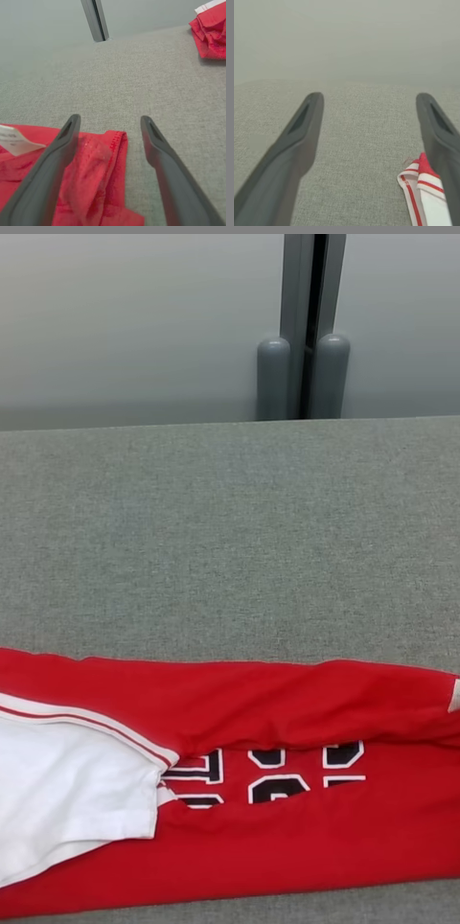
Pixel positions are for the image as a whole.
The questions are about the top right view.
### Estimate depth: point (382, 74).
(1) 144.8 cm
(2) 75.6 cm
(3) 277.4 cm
2

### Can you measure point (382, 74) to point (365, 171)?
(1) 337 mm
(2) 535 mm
2

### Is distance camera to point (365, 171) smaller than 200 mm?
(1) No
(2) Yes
1

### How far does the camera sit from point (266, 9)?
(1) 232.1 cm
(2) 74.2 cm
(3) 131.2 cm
2

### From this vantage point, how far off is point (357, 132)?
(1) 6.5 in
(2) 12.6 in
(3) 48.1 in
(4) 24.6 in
2

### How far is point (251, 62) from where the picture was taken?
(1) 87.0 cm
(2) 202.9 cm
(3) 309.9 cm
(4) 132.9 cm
1

